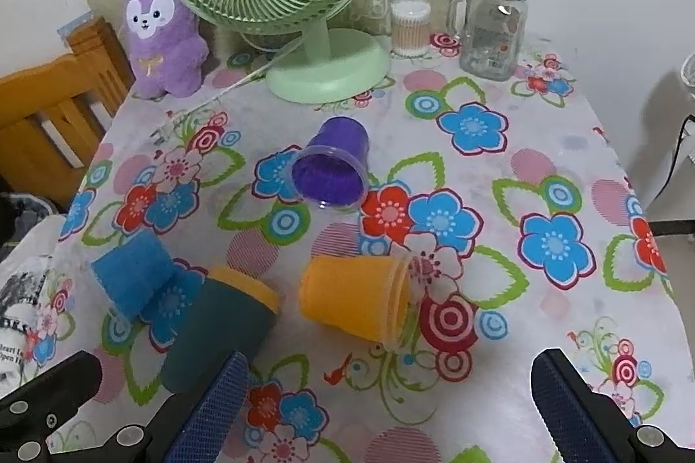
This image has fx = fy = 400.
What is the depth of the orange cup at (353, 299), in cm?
30.0
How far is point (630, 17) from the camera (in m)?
0.52
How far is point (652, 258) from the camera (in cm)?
34.9
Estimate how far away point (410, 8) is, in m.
0.47
